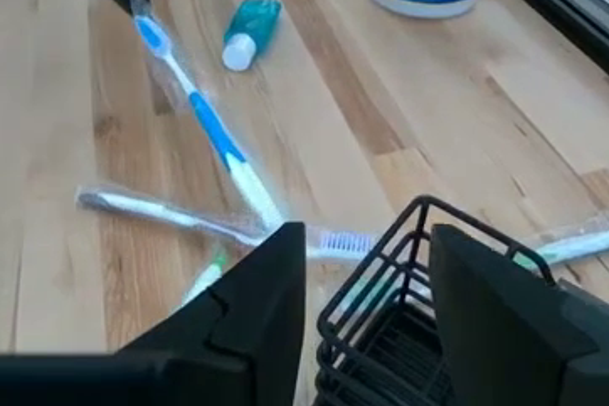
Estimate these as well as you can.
I need to center on the toothbrush seen at (150, 29). Shift left or right?
A. left
B. right
=> A
Where along the depth axis is the toothbrush seen at (150, 29), counting from the camera?
A. 0.362 m
B. 0.105 m
C. 0.195 m
D. 0.057 m
=> A
How far should the fingers shift up or down, in the wrist frame, to be in line with the toothbrush seen at (150, 29)?
=> up: 0.005 m
